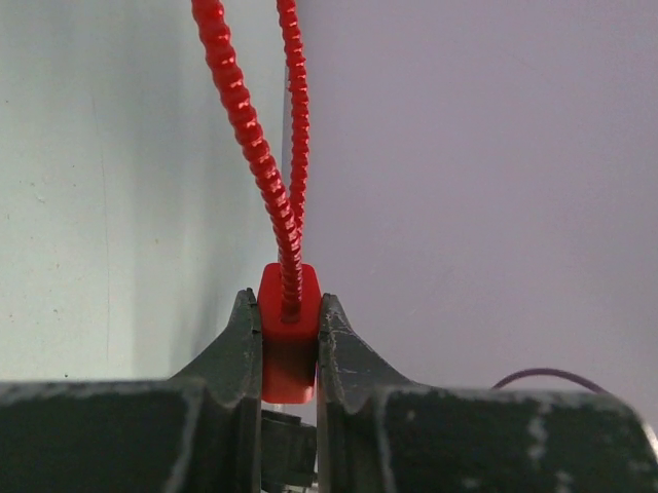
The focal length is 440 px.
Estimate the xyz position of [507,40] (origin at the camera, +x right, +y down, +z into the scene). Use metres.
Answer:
(0.284, -0.330, 0.722)

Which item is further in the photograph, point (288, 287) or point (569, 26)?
point (569, 26)

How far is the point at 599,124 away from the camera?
70.3 cm

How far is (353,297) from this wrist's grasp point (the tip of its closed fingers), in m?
0.677

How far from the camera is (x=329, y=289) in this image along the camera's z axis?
0.829 meters

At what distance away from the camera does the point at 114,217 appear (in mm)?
383

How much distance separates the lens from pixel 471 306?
773 millimetres

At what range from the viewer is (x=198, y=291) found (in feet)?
1.764

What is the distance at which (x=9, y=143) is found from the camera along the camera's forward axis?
11.02 inches

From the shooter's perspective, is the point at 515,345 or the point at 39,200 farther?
the point at 515,345

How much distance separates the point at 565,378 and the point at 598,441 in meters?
0.825

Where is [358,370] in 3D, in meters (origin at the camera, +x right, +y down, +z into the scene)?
(0.005, 0.023, 0.083)

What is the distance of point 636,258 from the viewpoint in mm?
707

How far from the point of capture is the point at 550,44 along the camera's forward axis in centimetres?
70.8

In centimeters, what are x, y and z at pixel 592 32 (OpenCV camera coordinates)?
(40.0, -32.6, 69.4)

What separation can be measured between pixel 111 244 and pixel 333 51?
571mm

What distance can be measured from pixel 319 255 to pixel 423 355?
0.259 metres

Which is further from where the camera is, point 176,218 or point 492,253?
point 492,253

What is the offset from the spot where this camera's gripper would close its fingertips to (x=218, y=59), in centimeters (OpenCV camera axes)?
(-0.8, -5.2, -7.2)

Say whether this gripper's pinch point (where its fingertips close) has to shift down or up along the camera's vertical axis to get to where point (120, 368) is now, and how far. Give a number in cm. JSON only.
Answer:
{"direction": "down", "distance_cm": 9.7}

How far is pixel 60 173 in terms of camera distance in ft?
1.056

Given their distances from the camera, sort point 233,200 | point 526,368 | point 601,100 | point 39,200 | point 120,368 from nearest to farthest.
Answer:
point 39,200, point 120,368, point 233,200, point 601,100, point 526,368

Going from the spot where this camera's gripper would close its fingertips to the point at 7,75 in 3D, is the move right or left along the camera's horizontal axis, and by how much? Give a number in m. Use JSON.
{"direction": "left", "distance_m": 0.199}

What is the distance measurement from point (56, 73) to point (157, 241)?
184mm

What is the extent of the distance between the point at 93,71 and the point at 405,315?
0.621 meters

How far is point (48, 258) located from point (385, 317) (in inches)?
23.38

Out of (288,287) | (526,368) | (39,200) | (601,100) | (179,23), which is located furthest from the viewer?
(526,368)
